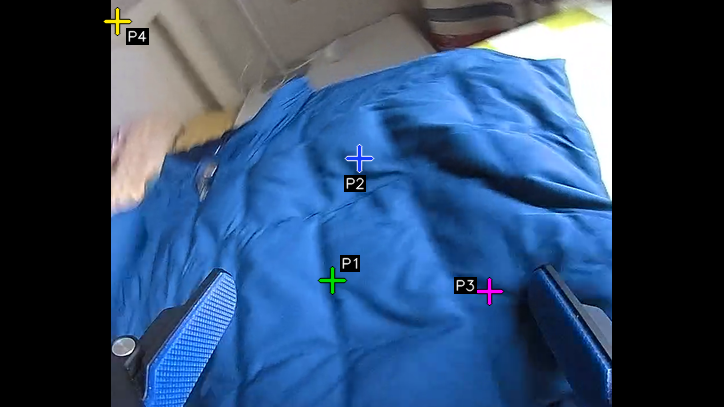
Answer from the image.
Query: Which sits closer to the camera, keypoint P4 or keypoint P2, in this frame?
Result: keypoint P2
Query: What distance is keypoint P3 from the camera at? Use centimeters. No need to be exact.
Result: 12 centimetres
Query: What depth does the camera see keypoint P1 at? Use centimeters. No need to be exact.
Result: 16 centimetres
